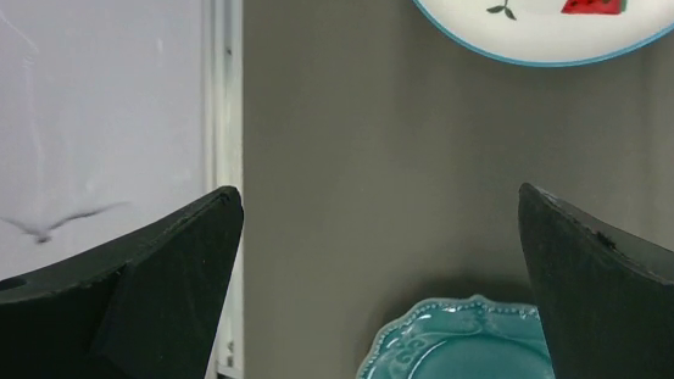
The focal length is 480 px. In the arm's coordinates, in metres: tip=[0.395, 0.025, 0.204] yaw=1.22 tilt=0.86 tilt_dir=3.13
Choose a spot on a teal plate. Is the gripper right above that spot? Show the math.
Teal plate: at (458, 363)
Spot straight below the gripper: (480, 145)
Offset right in the image ~ -0.013 m
Offset up in the image ~ -0.157 m
Image right, in the arm's axes = (cos(yaw), sin(yaw)) = (cos(1.22), sin(1.22)) = (0.344, 0.939)
Image up, in the arm's axes = (-sin(yaw), cos(yaw)) = (-0.939, 0.344)
Move = offset right * image right + offset up * image up = -0.013 * (0.344, 0.939) + (-0.157) * (-0.939, 0.344) = (0.143, -0.066) m
Goal = tip + move = (0.395, 0.025) + (0.143, -0.066) = (0.538, -0.041) m
Distance to move = sqrt(0.143**2 + (-0.066)**2) = 0.157 m
Lined up (within 0.02 m)? 0.157 >= 0.02, so no
